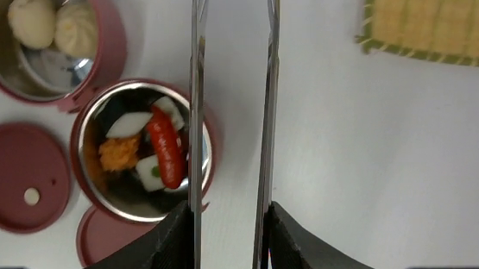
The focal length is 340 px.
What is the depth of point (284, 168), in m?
0.403
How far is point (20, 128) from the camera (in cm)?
41.6
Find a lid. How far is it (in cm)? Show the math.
Position in the image: (19, 174)
Opposite edges: (19, 122), (19, 233)
Size in the image = 233 - 122 = 111 px
Real size ≈ 14.4 cm
Distance from the camera = focal length × real size / size in the image = 340 × 14.4 / 111 = 44.1 cm
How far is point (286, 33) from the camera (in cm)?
37.4
